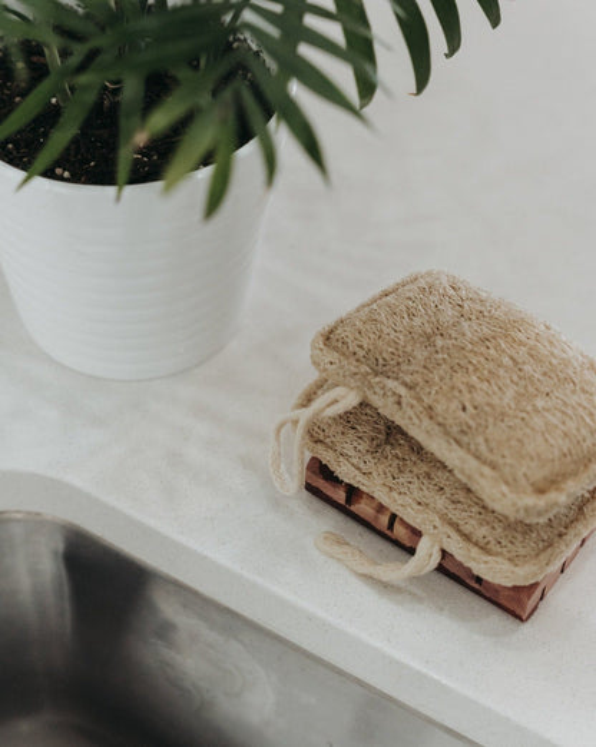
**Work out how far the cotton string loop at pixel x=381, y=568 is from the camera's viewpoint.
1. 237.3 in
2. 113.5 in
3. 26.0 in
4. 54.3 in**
3. 26.0 in

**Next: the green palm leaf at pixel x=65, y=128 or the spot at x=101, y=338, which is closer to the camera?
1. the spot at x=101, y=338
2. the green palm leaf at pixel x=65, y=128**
2. the green palm leaf at pixel x=65, y=128

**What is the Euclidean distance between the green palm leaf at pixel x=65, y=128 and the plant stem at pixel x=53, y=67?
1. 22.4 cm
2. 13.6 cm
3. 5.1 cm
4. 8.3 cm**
4. 8.3 cm

